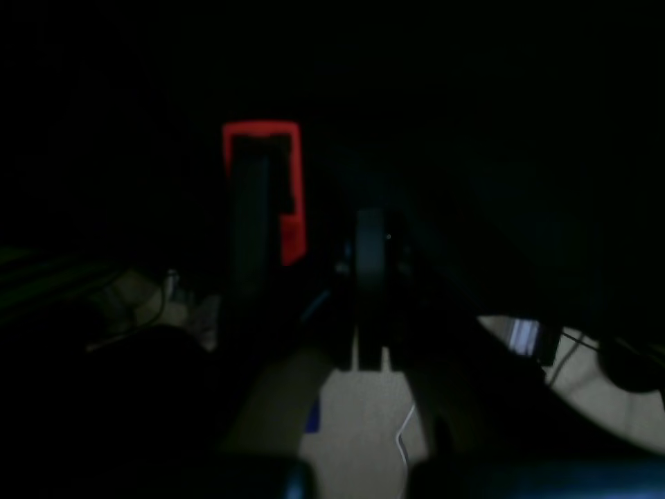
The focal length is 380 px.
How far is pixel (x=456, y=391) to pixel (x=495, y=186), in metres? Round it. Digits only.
0.10
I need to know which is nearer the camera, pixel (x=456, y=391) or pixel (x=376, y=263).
pixel (x=456, y=391)
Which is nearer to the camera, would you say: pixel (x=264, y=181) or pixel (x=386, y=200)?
pixel (x=264, y=181)
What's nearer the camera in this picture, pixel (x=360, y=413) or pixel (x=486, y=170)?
pixel (x=486, y=170)
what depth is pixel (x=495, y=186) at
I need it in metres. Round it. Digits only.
0.14
